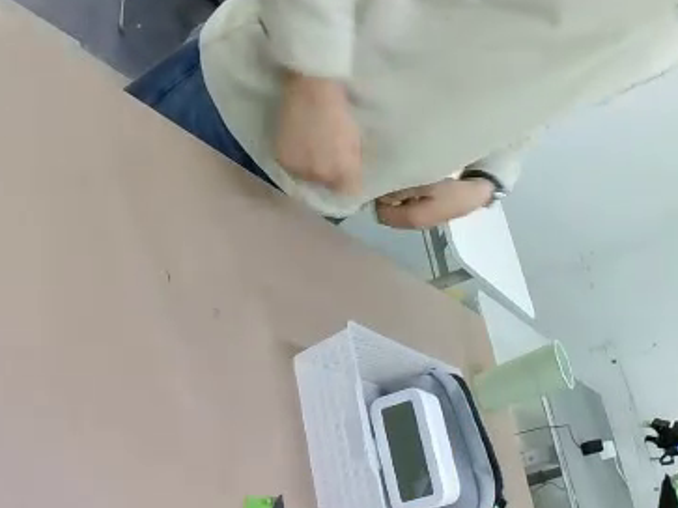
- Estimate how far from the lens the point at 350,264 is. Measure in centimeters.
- 87.5 cm
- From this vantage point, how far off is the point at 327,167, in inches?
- 25.1 in
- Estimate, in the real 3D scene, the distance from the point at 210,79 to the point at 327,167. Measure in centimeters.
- 21.7 cm
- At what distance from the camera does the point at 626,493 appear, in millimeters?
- 2700 mm
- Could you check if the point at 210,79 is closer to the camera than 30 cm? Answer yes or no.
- no
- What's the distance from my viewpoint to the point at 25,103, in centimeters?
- 47.5 cm
